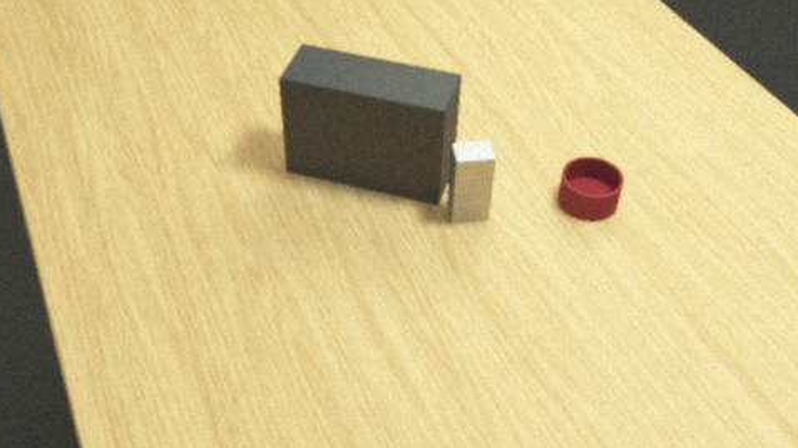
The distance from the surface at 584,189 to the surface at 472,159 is 0.113 metres.
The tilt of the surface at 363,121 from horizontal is 90°.
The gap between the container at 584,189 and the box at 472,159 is 0.057 metres.
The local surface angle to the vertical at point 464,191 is 0°.
